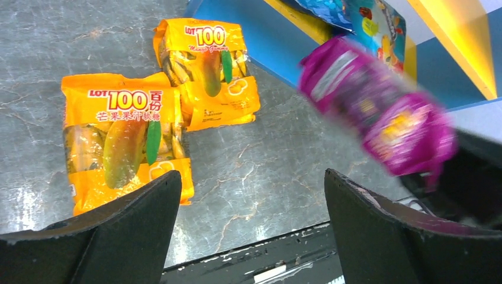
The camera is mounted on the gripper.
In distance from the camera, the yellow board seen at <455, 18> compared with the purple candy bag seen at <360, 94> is farther.
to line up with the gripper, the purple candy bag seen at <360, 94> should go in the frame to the left.
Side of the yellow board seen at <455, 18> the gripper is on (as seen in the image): left
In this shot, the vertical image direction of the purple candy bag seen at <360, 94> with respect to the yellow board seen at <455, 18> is down.
